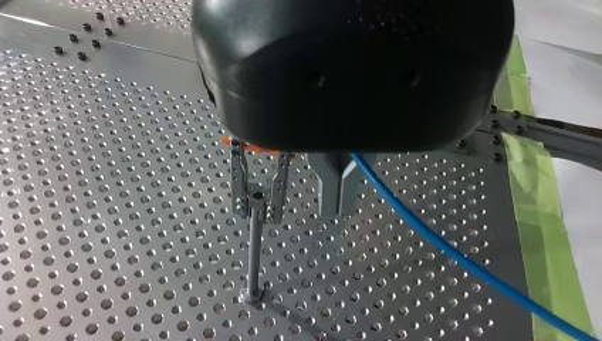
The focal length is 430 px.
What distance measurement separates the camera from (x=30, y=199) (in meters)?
0.38

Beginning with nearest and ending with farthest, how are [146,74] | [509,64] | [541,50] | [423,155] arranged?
1. [423,155]
2. [146,74]
3. [509,64]
4. [541,50]

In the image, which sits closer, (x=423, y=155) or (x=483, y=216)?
(x=483, y=216)

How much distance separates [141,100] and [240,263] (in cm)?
23.9

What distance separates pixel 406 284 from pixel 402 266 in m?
0.02

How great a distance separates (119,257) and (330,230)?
6.99 inches

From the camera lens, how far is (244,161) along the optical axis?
236mm

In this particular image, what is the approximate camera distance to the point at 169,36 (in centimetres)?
57.0

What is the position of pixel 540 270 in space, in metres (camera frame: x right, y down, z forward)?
(0.211, 0.078, 0.389)

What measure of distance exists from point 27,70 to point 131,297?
0.33 meters

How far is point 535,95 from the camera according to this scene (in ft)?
1.89

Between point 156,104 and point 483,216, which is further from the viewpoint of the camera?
point 156,104

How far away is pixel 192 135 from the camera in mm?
452

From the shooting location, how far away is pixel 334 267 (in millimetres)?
368

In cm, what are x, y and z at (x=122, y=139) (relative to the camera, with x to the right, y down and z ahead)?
(-18.4, -4.4, 43.6)

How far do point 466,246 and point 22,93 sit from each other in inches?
19.04

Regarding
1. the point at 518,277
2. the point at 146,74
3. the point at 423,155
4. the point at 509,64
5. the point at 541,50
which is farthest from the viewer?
the point at 541,50

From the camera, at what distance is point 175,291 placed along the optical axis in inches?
13.22

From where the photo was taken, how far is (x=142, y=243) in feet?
1.20

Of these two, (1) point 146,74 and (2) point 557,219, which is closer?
(2) point 557,219

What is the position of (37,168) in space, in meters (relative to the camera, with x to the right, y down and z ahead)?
(-0.247, -0.014, 0.399)

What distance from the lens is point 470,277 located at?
0.38m

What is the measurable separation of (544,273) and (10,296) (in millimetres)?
437
